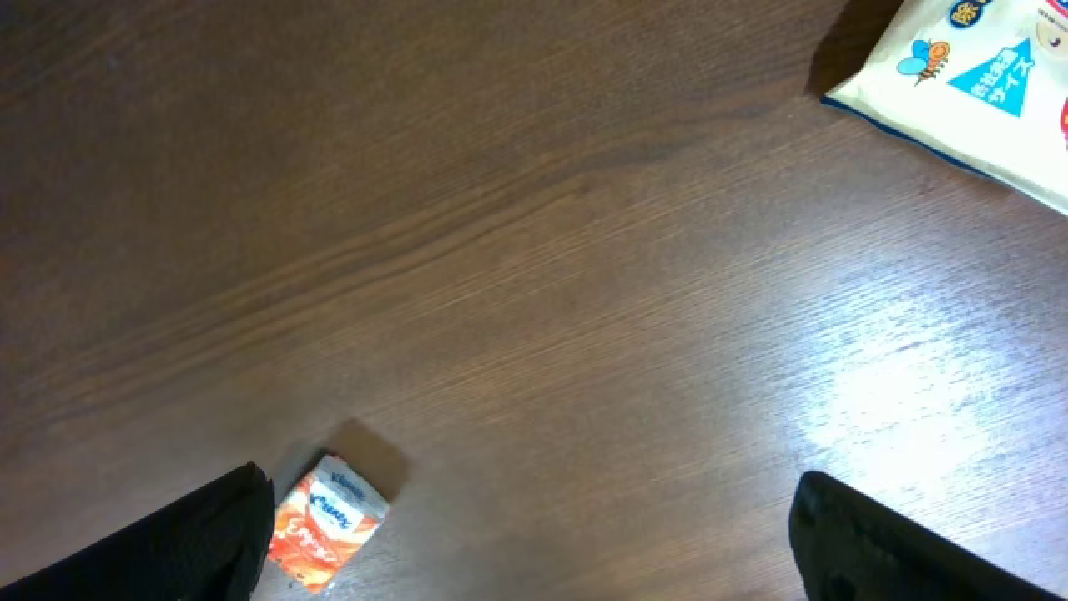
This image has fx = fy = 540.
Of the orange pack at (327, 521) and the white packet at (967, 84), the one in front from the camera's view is the white packet.
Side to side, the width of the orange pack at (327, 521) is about 0.08 meters.
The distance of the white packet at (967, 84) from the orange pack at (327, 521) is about 0.41 meters.
